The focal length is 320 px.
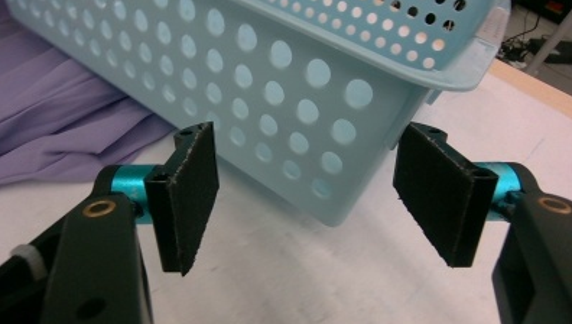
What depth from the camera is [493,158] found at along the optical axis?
0.756 ft

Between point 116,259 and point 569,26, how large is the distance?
1.722 metres

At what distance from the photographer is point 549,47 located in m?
1.303

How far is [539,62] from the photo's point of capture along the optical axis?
1348mm

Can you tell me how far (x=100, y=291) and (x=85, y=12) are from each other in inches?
7.95

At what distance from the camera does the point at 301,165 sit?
13.5 cm

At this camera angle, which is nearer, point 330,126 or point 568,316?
point 568,316

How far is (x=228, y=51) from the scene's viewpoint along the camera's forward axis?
13.2cm

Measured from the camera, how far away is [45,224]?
0.162m

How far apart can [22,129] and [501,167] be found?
0.236 meters

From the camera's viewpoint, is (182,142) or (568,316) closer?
(568,316)

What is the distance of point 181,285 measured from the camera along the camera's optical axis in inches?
5.91

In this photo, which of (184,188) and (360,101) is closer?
(184,188)

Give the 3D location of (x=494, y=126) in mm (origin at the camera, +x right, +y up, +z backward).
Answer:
(169, 29, -255)

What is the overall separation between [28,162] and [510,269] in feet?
0.730

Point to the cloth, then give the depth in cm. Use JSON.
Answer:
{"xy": [41, 119], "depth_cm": 18.8}

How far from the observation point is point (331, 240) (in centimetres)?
17.5

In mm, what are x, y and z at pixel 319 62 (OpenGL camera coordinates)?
(11, 32, -103)
